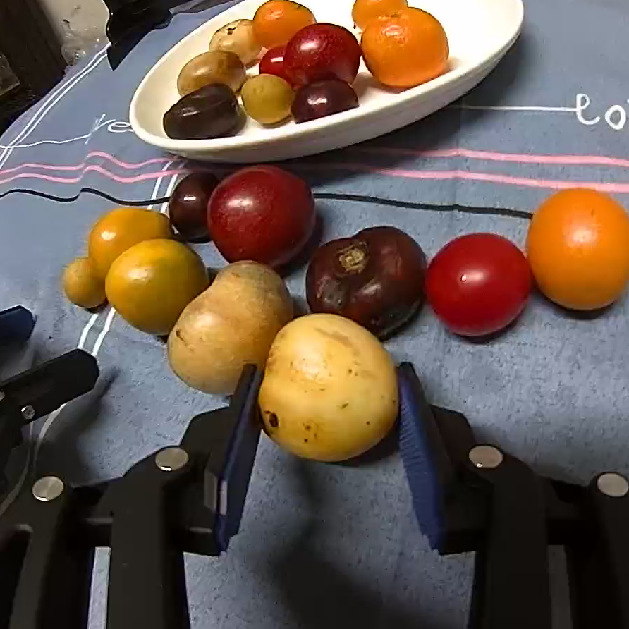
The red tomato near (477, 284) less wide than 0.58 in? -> no
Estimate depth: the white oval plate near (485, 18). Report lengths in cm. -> 22.1 cm
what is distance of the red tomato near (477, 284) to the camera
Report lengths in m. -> 0.119 m
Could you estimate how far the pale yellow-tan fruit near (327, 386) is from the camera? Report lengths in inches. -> 3.9 in
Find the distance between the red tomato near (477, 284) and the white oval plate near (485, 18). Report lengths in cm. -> 19.4 cm
